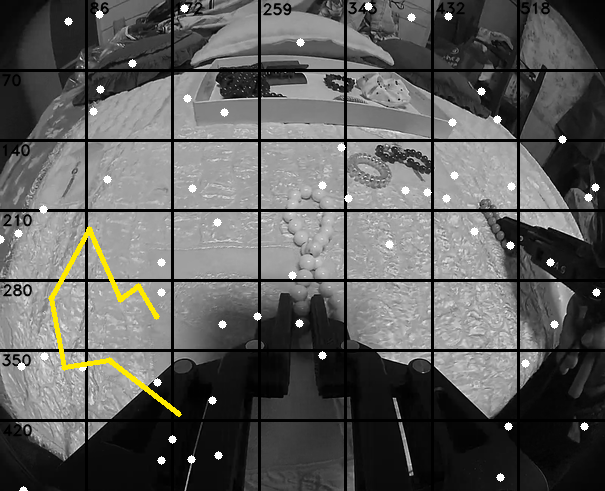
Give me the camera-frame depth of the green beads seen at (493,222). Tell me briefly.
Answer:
About 18.0 centimeters from the camera.
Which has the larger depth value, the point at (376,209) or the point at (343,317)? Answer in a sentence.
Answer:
The point at (376,209) is the more distant one.
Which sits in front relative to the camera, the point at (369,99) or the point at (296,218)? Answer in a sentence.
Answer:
The point at (296,218) sits closer.
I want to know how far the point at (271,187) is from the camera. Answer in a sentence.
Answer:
It's 17.1 centimeters away.
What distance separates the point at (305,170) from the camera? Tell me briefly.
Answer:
Estimated at 18.4 centimeters.
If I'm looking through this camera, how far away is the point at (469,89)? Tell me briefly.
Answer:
39.2 centimeters or so.
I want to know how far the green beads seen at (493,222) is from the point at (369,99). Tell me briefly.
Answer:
Roughly 24.6 centimeters.
